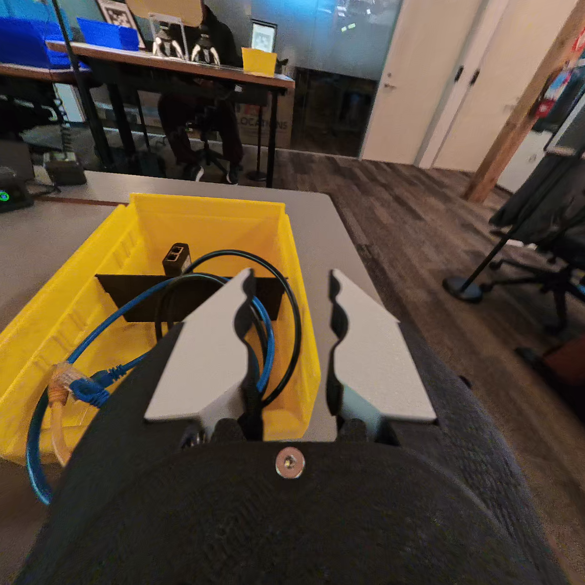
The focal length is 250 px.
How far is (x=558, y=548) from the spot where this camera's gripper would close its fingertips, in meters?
1.260

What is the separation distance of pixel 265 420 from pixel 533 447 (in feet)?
4.288

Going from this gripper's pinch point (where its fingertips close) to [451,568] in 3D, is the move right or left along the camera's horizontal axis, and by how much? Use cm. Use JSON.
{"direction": "right", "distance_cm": 2.5}

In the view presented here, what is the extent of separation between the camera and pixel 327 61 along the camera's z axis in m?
3.039

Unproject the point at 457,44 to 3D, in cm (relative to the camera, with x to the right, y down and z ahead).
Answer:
(203.4, -305.9, 302.5)

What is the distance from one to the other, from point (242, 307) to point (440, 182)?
4.240 metres

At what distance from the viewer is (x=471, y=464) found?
2.10 inches

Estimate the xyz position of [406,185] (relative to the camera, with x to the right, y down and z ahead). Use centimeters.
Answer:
(145.6, -137.1, 314.1)

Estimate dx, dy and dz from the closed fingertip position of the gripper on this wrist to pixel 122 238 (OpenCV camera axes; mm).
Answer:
(-206, -53, 144)

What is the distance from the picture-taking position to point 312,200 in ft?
2.138

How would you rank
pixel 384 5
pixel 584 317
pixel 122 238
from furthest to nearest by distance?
pixel 384 5
pixel 584 317
pixel 122 238

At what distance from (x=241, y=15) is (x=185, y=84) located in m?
2.336

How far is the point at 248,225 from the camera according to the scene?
0.375m

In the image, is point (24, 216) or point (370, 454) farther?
point (24, 216)

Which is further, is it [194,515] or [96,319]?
[96,319]

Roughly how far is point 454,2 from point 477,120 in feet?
4.668

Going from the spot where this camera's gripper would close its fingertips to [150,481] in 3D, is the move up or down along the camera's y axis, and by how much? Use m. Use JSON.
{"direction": "down", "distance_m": 0.050}

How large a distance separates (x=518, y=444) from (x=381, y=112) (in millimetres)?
3986

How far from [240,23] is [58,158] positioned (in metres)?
3.507

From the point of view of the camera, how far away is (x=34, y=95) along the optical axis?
132.2 cm

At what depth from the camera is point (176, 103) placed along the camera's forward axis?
1.695 meters

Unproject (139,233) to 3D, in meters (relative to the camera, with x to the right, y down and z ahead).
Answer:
(-0.212, -0.081, 0.341)

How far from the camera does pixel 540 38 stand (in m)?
3.045

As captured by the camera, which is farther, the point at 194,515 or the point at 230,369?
the point at 230,369

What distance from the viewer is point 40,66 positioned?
4.282ft

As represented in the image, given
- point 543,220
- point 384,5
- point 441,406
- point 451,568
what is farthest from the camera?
point 384,5

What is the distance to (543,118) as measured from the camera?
3070mm
